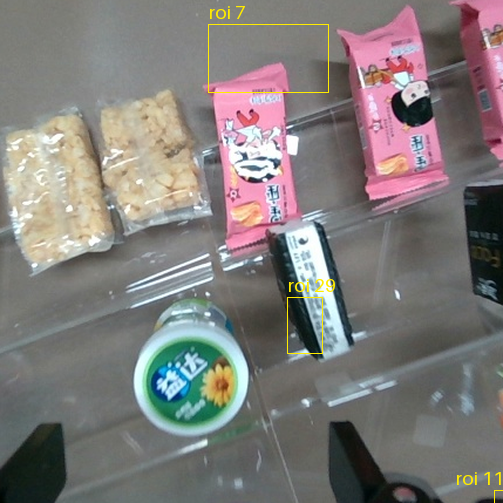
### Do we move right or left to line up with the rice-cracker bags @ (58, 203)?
Left.

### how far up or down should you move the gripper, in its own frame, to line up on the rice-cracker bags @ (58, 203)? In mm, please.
Up by 80 millimetres.

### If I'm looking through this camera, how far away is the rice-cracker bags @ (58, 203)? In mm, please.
332 millimetres.

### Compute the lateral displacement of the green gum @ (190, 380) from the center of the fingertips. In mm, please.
Left by 9 millimetres.

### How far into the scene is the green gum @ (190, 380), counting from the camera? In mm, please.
216 millimetres.

